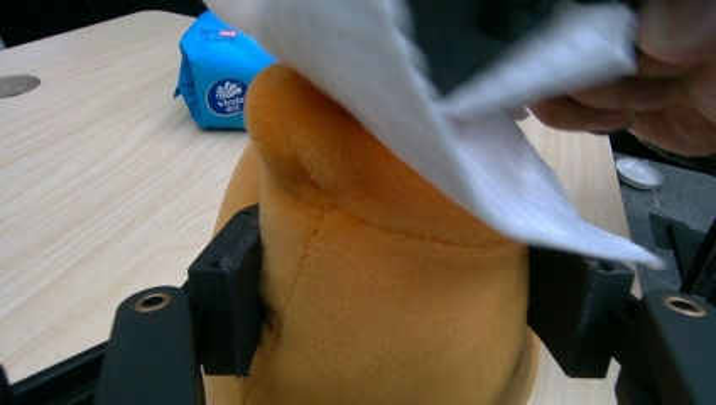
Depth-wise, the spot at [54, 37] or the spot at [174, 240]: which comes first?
The closer one is the spot at [174, 240].

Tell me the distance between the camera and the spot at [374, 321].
Somewhere near 0.07 m.

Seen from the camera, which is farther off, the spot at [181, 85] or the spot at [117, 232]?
the spot at [181, 85]

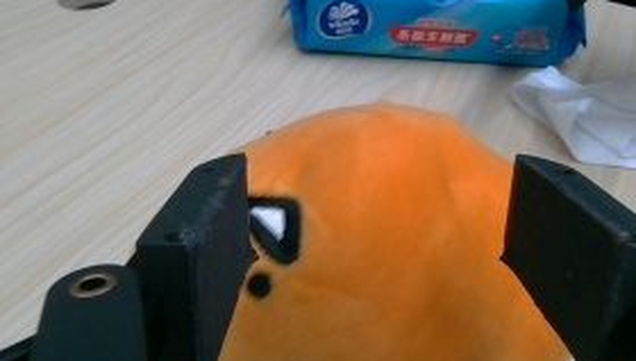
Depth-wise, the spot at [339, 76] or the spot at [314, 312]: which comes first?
The closer one is the spot at [314, 312].

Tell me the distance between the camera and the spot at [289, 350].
Somewhere near 0.11 m.

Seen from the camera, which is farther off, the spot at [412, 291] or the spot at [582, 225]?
the spot at [412, 291]

